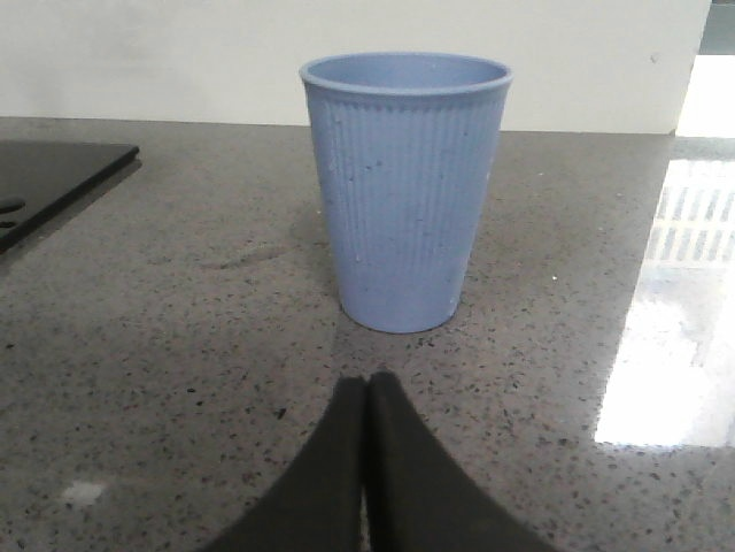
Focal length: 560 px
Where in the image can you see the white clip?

This photo doesn't show any white clip.

